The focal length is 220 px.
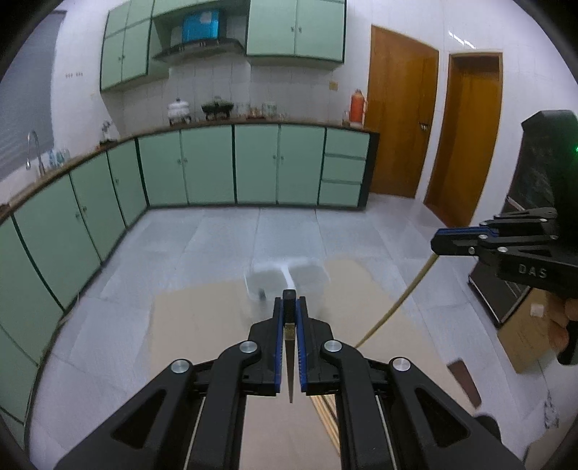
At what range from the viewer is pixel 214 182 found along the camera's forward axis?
1825 millimetres

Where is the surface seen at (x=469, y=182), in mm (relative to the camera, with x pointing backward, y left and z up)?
(-1699, -1916, 676)

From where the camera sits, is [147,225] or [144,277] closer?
[144,277]

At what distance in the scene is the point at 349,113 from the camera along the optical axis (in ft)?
5.304

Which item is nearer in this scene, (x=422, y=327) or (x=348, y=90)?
(x=422, y=327)

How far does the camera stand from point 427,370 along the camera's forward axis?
1.152 ft

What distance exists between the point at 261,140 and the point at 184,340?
160.9cm

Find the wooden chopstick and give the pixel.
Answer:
(401, 300)

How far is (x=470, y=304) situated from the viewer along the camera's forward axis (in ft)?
3.649

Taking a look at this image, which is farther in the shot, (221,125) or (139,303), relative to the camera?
(221,125)

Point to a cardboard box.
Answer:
(527, 333)

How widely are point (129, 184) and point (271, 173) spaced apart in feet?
4.248

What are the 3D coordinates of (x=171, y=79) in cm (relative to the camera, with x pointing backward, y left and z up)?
(-159.7, 124.9, 177.2)

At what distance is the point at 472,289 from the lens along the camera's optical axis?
1230 mm

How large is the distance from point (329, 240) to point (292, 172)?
0.666 metres

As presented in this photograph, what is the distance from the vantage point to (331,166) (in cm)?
177.0

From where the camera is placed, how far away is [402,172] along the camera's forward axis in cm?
232.7

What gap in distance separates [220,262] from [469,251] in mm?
1390

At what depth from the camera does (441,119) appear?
176.8 centimetres

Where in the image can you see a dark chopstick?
(290, 365)
